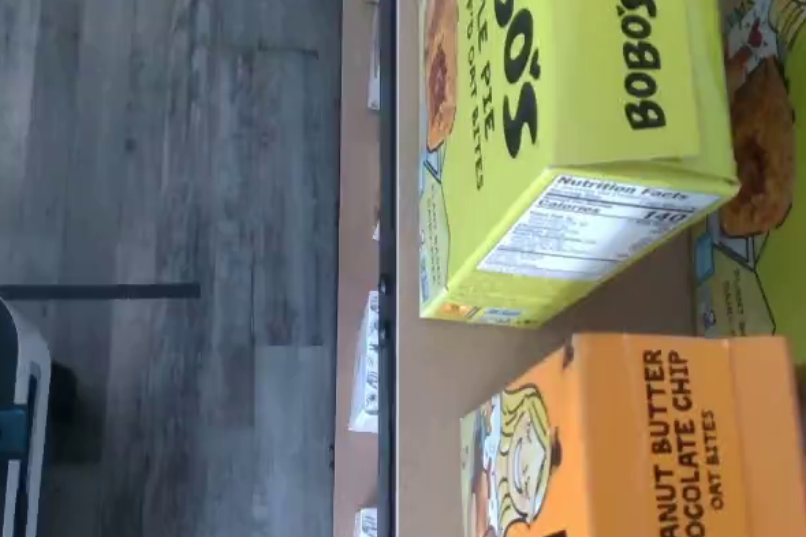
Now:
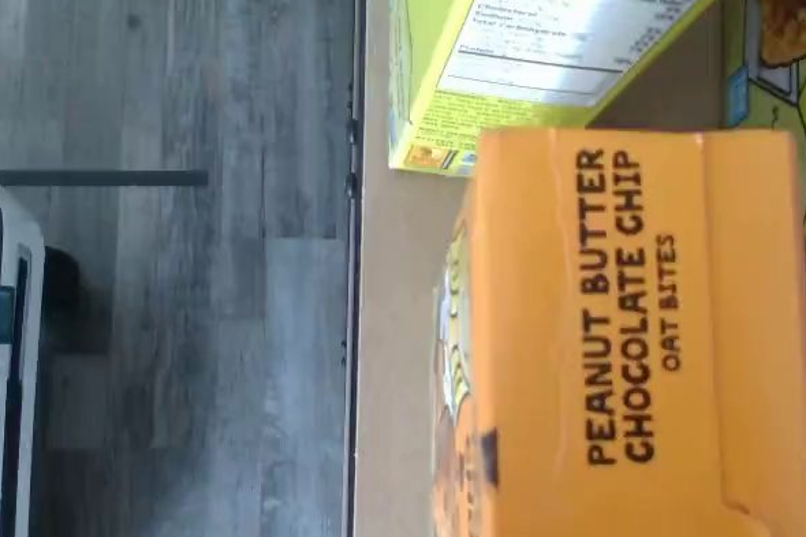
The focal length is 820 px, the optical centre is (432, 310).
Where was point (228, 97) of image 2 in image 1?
[220, 215]
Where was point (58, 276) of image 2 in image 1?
[59, 390]
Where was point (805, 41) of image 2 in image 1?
[757, 221]
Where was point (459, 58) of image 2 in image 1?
[497, 252]
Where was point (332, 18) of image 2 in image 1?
[318, 142]
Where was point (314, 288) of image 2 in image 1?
[302, 394]
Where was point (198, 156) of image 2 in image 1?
[191, 269]
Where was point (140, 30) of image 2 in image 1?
[136, 153]
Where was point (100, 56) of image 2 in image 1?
[98, 177]
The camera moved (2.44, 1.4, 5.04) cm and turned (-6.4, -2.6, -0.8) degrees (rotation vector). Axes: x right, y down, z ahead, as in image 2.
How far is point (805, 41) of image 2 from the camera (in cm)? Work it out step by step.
In image 1: (757, 221)
Lens distortion: small
Without the rotation = (757, 221) rotated by (6.4, 2.6, 0.8) degrees = (809, 129)
Shift in y = 129 - 41 = 88 px
Pixels from centre = 129 - 310 = -181 px
Depth = (focal length * move down - pixels from centre * move ahead) / shift = (820 * 1.4 - (-181) * 5.04) / 88 = (1148 - (-912.24)) / 88 = 2060.24 / 88 = 23.4 cm
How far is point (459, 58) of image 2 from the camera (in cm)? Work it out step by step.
In image 1: (497, 252)
Lens distortion: small
Without the rotation = (497, 252) rotated by (6.4, 2.6, 0.8) degrees = (537, 160)
Shift in y = 160 - 58 = 102 px
Pixels from centre = 160 - 310 = -150 px
Depth = (focal length * move down - pixels from centre * move ahead) / shift = (820 * 1.4 - (-150) * 5.04) / 102 = (1148 - (-756)) / 102 = 1904 / 102 = 18.7 cm
